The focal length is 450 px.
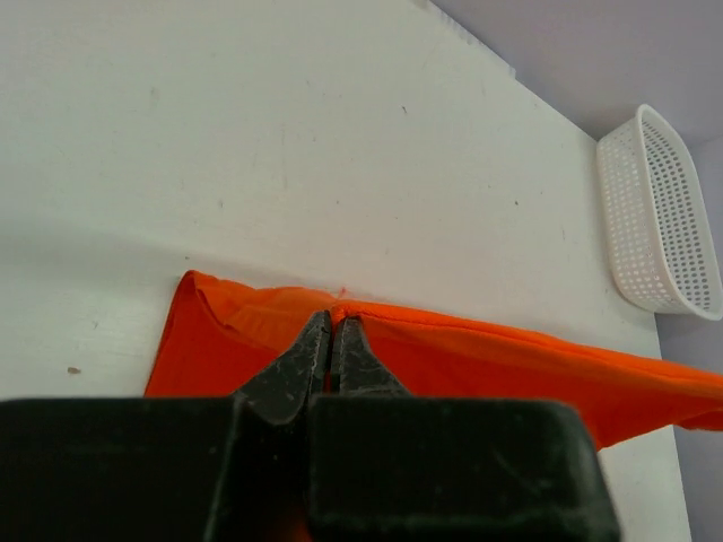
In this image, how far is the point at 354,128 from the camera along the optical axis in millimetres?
451

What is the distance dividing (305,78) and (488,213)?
0.895 ft

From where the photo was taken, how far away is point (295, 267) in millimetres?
374

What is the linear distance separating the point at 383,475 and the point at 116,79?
0.375m

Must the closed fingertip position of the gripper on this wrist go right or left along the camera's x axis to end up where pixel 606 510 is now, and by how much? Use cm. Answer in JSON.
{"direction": "right", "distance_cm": 2.3}

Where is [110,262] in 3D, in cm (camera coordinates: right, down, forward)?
(-16.1, -0.8, 29.2)

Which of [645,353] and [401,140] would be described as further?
[645,353]

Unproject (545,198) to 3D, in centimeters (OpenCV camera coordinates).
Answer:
(28.0, -11.2, 64.3)

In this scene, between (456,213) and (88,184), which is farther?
(456,213)

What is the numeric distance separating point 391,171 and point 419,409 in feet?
1.482

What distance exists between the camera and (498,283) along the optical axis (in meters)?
0.531

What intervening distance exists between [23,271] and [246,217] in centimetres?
15.4

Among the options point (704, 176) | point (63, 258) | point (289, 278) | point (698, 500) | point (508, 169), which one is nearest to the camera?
point (63, 258)

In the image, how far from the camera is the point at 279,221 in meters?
0.375

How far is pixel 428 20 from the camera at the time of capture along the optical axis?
0.574 metres

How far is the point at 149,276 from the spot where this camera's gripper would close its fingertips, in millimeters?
207

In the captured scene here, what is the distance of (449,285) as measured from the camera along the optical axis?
47.9 cm

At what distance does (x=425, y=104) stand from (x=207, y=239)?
12.93 inches

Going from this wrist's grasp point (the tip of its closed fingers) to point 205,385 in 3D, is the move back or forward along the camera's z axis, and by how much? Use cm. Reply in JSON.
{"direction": "forward", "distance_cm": 14.6}

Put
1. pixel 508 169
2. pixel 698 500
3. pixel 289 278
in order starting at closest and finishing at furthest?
1. pixel 289 278
2. pixel 508 169
3. pixel 698 500

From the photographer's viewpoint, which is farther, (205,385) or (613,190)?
(613,190)

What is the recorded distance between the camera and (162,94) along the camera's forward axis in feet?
1.115

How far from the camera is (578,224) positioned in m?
0.685

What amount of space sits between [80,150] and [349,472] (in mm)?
339

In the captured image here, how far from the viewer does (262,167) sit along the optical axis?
0.378 metres

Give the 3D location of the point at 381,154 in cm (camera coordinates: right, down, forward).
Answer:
(3.0, -12.7, 46.6)

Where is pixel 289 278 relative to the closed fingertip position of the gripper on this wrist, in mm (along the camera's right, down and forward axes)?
(-47, -14, 219)
